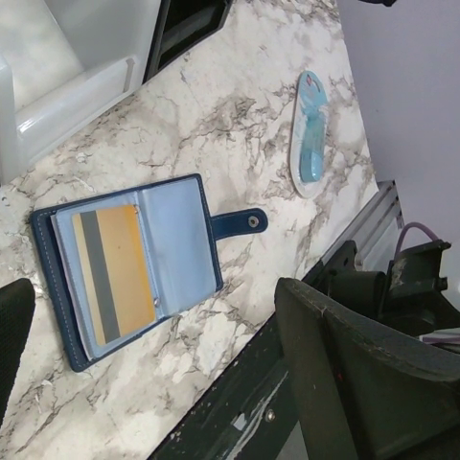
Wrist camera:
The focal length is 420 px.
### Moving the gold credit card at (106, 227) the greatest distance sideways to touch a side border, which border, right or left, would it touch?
right

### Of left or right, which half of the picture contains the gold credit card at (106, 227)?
left

